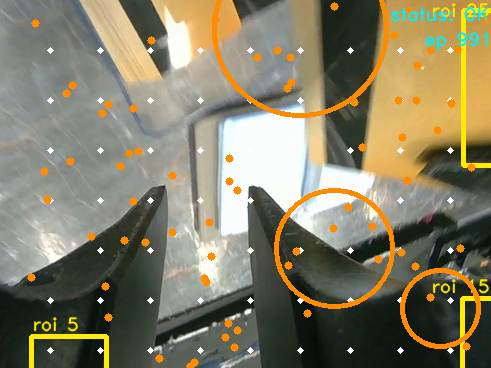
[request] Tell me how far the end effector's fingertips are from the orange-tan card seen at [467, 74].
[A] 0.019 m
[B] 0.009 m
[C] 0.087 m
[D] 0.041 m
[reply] [C] 0.087 m
